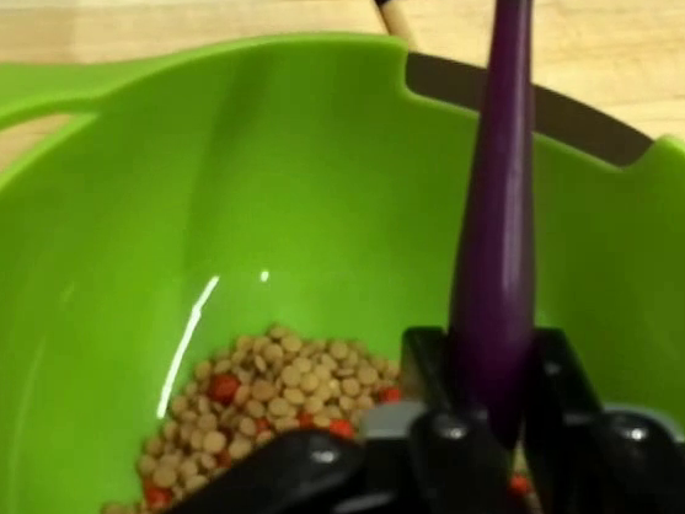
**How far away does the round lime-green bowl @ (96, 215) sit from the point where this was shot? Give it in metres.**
0.197 m

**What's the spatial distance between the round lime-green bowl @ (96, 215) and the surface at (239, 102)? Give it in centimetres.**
4.1 cm

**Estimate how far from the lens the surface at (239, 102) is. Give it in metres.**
0.205 m

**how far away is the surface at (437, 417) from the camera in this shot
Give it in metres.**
0.130 m

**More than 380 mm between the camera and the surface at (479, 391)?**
nope

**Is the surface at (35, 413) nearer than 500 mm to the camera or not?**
yep

